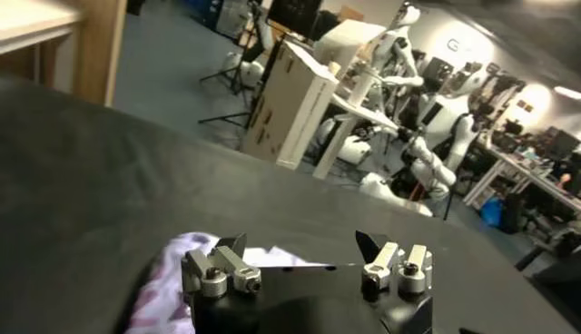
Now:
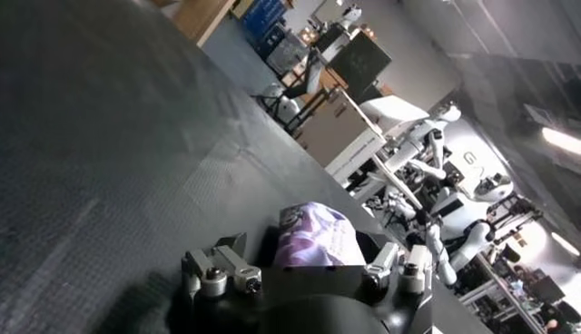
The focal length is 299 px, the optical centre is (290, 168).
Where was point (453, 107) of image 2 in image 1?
[410, 7]
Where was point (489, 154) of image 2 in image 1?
[472, 33]
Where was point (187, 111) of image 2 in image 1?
[66, 191]
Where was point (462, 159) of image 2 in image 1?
[446, 49]
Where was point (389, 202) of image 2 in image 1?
[374, 130]
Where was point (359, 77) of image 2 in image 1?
[301, 18]
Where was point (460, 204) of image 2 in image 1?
[440, 106]
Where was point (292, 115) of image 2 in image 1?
[258, 77]
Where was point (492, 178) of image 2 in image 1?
[463, 69]
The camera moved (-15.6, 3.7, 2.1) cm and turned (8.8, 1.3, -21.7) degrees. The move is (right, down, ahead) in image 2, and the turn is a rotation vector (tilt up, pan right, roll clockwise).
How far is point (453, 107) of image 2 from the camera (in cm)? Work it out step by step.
Same point in image 1: (410, 7)
Lens distortion: small
With the camera's turn undone = (410, 7) rotated by (-8.8, -1.3, 21.7) degrees = (435, 112)
Disparity in x = 435 - 453 = -18 px
Pixels from centre = 435 - 290 = 145 px
Depth = (focal length * move right - pixels from centre * move ahead) / disparity = (299 * (-15.6) - 145 * 2.1) / (-18) = (-4664.4 - 304.5) / (-18) = -4968.9 / (-18) = 276.0 cm
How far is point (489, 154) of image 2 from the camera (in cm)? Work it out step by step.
Same point in image 1: (472, 33)
Lens distortion: small
With the camera's turn undone = (472, 33) rotated by (-8.8, -1.3, 21.7) degrees = (483, 156)
Disparity in x = 483 - 489 = -6 px, too small to triangulate
Estimated depth ≈ 631.3 cm
